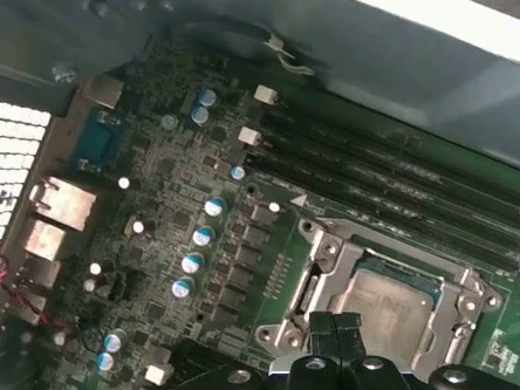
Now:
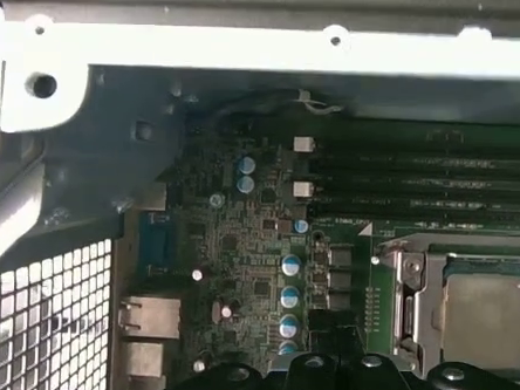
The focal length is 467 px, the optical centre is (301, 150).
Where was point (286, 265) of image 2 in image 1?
[210, 204]
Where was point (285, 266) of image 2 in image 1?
[208, 204]
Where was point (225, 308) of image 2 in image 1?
[137, 223]
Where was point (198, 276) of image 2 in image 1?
[124, 185]
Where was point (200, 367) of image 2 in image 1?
[96, 271]
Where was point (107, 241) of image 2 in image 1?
[45, 114]
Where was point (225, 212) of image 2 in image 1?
[173, 136]
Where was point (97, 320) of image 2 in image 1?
[8, 182]
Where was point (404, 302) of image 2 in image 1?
[309, 280]
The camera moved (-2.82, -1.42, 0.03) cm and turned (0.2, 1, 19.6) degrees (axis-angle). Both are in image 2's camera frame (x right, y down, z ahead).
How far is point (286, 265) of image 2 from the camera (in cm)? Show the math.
Same point in image 1: (210, 204)
Lens distortion: small
Corrected for the turn = (210, 204) rotated by (-0.2, -1, -19.6) degrees = (225, 235)
Parallax in x = 225 - 286 = -61 px
Pixels from centre = 225 - 301 = -76 px
Depth = (focal length * move right - pixels from centre * move ahead) / parallax = (467 * (-2.82) - (-76) * 0.03) / (-61) = (-1316.94 - (-2.28)) / (-61) = -1314.66 / (-61) = 21.6 cm
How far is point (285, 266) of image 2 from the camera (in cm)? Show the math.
Same point in image 1: (208, 204)
Lens distortion: small
Corrected for the turn = (208, 204) rotated by (-0.2, -1, -19.6) degrees = (224, 235)
Parallax in x = 224 - 285 = -61 px
Pixels from centre = 224 - 301 = -77 px
Depth = (focal length * move right - pixels from centre * move ahead) / parallax = (467 * (-2.82) - (-77) * 0.03) / (-61) = (-1316.94 - (-2.31)) / (-61) = -1314.63 / (-61) = 21.6 cm
